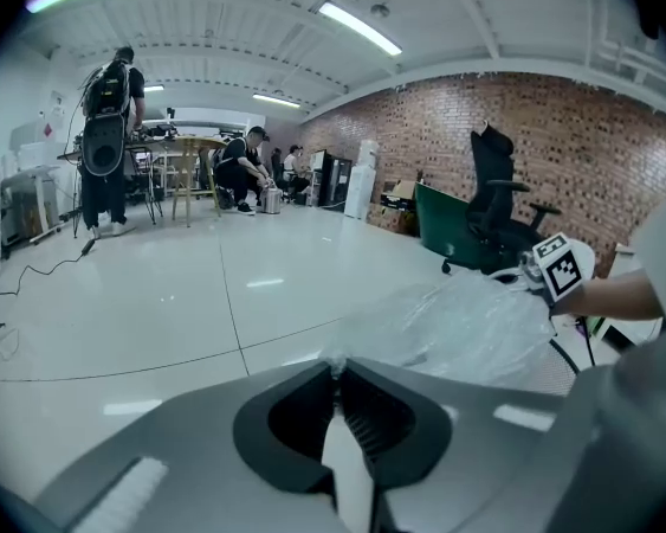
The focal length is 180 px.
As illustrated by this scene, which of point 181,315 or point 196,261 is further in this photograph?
point 196,261

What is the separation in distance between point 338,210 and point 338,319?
3123 mm

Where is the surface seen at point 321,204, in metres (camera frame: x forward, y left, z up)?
(3.655, 0.252, 1.308)

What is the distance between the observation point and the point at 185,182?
10.994ft

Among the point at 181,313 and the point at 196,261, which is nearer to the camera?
the point at 181,313

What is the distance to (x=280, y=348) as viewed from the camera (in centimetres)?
40.8

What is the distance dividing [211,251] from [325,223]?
54.60 inches

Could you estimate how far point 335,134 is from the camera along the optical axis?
3.582 meters

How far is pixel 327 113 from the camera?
3.738 meters

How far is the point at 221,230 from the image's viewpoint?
4.155 feet

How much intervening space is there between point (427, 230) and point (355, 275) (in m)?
1.255

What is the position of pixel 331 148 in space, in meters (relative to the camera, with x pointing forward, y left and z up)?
(3.734, 0.040, 2.726)

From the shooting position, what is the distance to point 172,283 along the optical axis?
55.6 cm

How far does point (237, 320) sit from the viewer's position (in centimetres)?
46.8

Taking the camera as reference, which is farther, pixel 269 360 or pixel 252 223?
pixel 252 223

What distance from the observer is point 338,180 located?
10.697 ft

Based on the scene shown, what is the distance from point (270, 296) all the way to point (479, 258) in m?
1.734
